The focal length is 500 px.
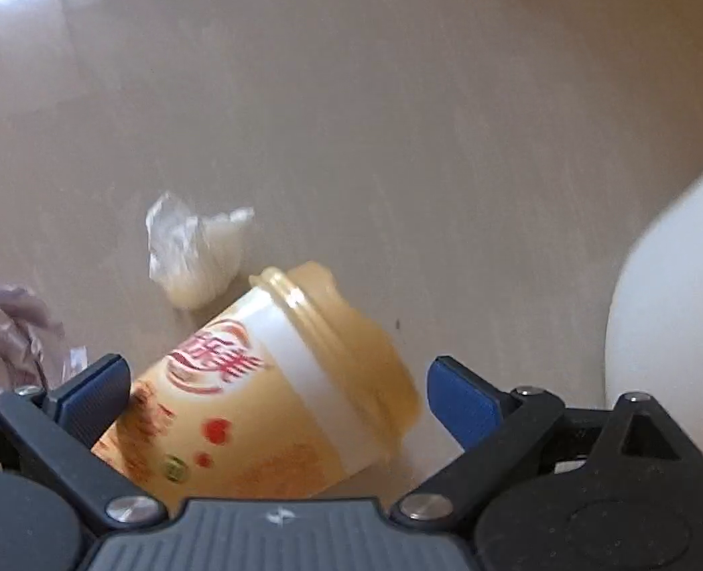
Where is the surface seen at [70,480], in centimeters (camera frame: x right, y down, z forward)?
(-4.2, 3.1, 6.4)

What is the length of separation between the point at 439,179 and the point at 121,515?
243mm

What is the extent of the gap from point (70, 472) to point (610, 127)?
38.7 cm

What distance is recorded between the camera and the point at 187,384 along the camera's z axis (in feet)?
0.43

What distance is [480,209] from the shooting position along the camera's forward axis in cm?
26.9

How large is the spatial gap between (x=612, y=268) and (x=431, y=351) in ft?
0.46

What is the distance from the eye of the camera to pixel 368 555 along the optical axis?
0.184 feet

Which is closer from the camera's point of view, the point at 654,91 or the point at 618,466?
the point at 618,466

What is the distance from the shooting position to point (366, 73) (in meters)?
0.28

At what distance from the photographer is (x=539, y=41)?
0.35 m

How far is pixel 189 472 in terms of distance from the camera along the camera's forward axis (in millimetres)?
124

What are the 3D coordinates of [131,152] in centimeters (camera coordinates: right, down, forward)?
(-11.2, -6.8, 23.1)

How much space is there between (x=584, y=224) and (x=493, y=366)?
11.7cm

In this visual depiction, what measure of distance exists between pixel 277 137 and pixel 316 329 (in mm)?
148

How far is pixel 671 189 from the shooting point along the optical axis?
1.070 feet

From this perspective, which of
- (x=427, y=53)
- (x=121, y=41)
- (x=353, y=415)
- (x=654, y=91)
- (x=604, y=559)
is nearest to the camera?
(x=604, y=559)

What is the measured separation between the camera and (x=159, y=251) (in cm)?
19.3

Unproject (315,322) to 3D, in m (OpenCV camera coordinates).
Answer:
(-0.010, 0.010, 0.142)

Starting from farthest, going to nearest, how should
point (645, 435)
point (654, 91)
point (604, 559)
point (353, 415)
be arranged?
point (654, 91) → point (353, 415) → point (645, 435) → point (604, 559)

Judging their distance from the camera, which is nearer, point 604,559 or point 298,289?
point 604,559

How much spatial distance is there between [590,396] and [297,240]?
17.9 centimetres

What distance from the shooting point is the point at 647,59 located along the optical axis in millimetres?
390

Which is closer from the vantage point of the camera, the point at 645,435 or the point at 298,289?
the point at 645,435
